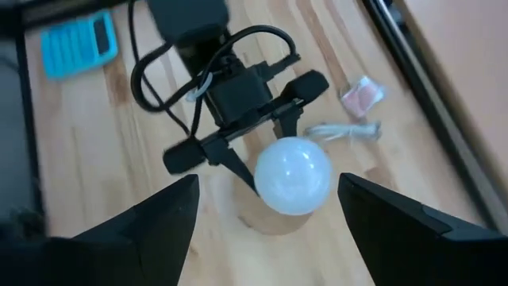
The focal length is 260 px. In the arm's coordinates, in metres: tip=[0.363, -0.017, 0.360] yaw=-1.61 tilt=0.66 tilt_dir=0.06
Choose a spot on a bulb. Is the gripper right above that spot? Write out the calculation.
Bulb: pixel (293, 175)
Going straight down, the gripper lands at: (275, 214)
Offset right in the picture ≈ 0.012 m
Offset up in the picture ≈ 0.017 m
Picture right, in the arm's axes = (cos(yaw), sin(yaw)) = (cos(-1.61), sin(-1.61)) = (-0.039, -0.999)
Picture up, in the arm's axes = (-sin(yaw), cos(yaw)) = (0.999, -0.039)
Move = offset right * picture right + offset up * picture up = 0.012 * (-0.039, -0.999) + 0.017 * (0.999, -0.039) = (0.017, -0.013) m
Goal = tip + move = (0.363, -0.017) + (0.017, -0.013) = (0.380, -0.030) m
Distance to move = sqrt(0.017^2 + (-0.013)^2) = 0.021 m
Lined up (within 0.02 m)? 0.021 >= 0.02, so no
